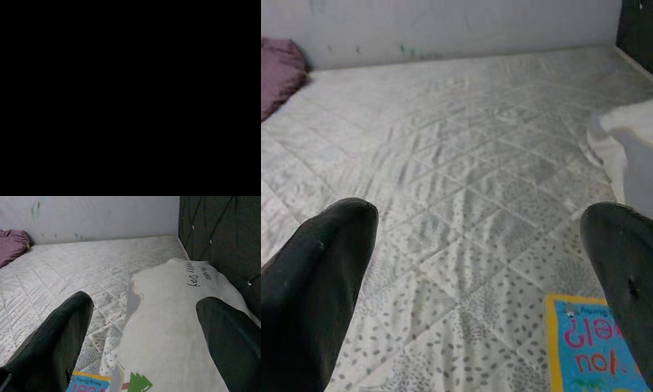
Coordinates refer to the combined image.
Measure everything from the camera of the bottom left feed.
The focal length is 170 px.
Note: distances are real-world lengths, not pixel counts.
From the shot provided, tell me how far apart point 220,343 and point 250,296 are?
0.381 metres

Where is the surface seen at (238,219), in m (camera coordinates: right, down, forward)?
(0.274, -0.187, 0.425)

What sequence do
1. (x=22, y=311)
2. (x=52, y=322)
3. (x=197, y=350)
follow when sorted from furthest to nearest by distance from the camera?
1. (x=22, y=311)
2. (x=197, y=350)
3. (x=52, y=322)

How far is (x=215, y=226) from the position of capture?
56.5 cm

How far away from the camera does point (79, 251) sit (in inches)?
48.05

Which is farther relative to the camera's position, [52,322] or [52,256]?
[52,256]

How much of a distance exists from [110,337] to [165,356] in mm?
286

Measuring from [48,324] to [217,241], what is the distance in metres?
0.606

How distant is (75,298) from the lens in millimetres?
87

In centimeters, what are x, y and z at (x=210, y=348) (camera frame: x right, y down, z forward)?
(4.3, 3.0, 9.0)

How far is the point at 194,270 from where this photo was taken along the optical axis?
473mm

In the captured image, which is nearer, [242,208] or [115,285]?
[242,208]

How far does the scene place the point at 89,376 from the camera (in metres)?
0.435

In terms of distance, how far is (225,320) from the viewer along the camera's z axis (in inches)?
3.02

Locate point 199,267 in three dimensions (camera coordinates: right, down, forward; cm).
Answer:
(20.4, -7.4, 49.5)

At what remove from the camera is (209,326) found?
0.298 feet

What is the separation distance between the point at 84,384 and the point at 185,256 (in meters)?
0.820

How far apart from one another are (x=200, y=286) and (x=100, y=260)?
2.489ft

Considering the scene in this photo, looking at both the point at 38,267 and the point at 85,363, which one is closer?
the point at 85,363

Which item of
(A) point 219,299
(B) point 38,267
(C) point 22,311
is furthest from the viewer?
(B) point 38,267

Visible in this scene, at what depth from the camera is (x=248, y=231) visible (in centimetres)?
38.5

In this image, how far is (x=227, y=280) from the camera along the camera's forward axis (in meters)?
0.469

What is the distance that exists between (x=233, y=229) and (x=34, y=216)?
1.465 metres
